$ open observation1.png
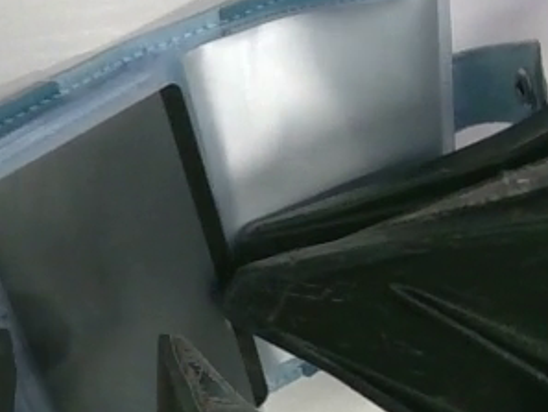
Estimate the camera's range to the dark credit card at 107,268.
167 millimeters
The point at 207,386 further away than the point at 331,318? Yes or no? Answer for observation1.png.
no
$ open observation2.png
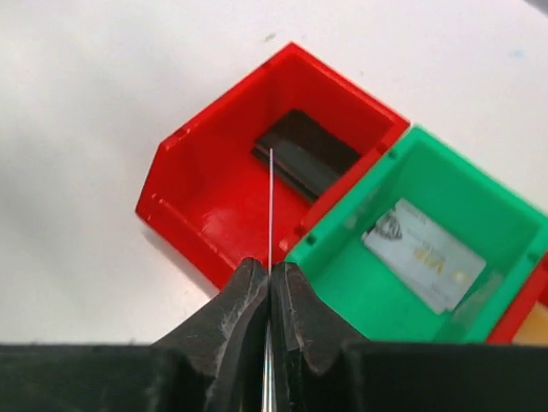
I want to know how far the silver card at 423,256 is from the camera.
356 millimeters
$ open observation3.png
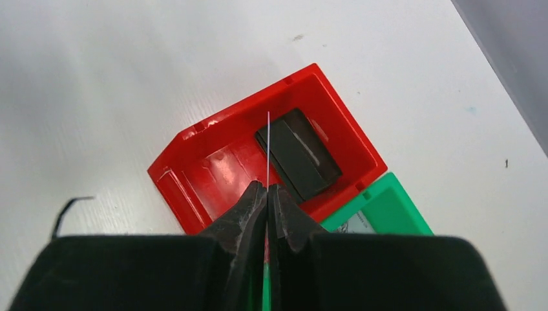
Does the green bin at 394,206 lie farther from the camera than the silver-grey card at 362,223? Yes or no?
no
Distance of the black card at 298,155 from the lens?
293 millimeters
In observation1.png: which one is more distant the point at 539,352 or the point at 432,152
the point at 432,152
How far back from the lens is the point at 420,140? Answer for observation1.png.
225 millimeters
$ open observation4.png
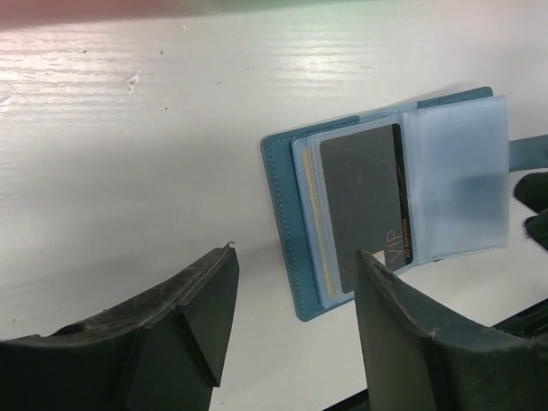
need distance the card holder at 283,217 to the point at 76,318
101 millimeters
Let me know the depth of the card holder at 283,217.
200 millimeters
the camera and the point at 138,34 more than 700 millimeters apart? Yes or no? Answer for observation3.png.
no
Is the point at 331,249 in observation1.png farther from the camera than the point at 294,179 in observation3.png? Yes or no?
no
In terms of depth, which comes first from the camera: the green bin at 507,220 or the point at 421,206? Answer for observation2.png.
the green bin at 507,220
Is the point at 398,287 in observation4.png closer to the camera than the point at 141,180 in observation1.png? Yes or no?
yes
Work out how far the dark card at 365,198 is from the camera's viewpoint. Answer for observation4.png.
212 millimeters
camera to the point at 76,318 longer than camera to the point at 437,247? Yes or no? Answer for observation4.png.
no
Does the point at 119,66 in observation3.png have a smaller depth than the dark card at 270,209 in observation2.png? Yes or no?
yes
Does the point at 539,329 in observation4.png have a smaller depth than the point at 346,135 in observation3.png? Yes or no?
no
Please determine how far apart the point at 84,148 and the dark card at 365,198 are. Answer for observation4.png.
136 millimeters
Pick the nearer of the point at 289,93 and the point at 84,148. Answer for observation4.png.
the point at 84,148
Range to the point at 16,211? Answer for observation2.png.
377 millimeters
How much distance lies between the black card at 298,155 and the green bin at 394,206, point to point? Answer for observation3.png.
105 millimeters
